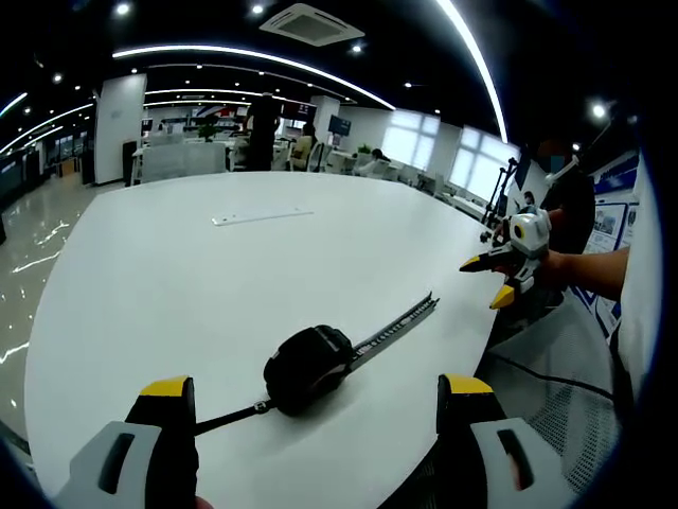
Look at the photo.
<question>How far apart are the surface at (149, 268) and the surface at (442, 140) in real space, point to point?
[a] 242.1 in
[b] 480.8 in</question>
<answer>[a] 242.1 in</answer>
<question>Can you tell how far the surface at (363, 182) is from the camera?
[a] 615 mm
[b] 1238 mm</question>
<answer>[b] 1238 mm</answer>
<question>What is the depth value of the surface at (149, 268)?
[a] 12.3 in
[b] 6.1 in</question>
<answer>[a] 12.3 in</answer>
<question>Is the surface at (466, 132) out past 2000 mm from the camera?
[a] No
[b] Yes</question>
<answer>[b] Yes</answer>
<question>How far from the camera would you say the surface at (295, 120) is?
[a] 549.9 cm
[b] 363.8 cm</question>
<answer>[a] 549.9 cm</answer>
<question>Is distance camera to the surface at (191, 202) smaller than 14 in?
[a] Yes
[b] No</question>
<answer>[b] No</answer>
